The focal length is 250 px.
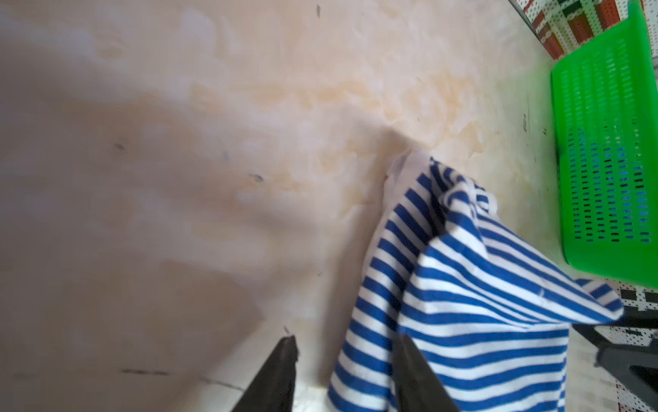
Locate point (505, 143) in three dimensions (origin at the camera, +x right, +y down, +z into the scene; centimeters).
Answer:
(19.4, -6.4, 26.8)

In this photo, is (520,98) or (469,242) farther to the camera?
(520,98)

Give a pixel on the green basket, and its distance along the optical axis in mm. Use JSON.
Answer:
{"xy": [605, 137], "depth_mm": 310}

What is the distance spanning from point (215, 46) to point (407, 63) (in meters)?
0.133

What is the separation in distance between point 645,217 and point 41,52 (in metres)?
0.487

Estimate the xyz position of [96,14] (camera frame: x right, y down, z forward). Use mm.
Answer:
(-79, -61, 91)

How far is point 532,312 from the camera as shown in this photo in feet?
0.439

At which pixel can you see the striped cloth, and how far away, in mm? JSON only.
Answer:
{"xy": [448, 294], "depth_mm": 124}

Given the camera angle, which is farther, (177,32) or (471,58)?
(471,58)

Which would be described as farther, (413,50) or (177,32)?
(413,50)

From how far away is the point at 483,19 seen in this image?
26.6 cm

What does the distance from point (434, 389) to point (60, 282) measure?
11.1cm

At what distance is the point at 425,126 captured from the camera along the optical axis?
19.0 cm

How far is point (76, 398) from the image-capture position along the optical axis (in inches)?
3.17

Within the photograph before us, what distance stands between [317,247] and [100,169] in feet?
0.282

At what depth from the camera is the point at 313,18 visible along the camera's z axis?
141mm

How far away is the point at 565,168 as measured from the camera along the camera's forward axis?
0.350m

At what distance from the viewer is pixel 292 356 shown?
88 millimetres

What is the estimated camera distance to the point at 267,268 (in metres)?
0.115
